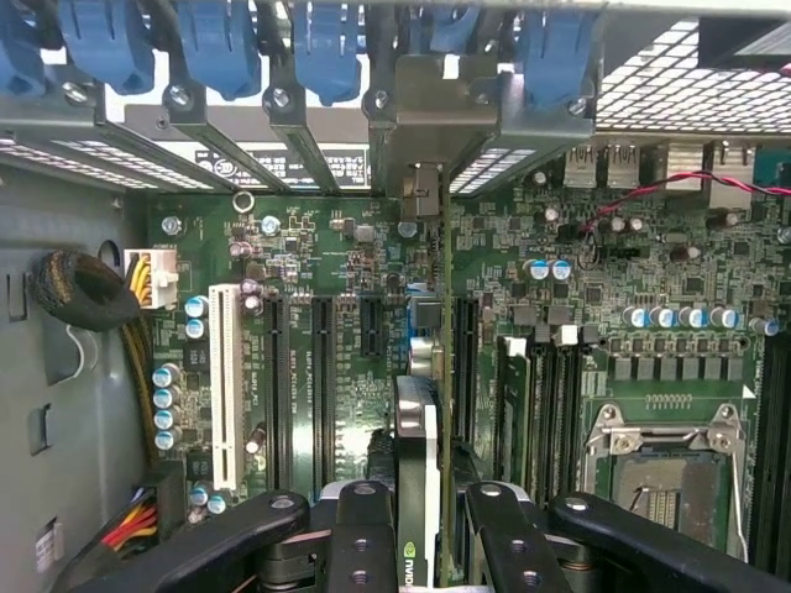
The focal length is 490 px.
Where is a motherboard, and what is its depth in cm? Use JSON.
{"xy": [608, 342], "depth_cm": 21.8}
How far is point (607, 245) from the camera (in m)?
0.21
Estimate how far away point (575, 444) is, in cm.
22.0
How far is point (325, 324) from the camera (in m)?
0.21
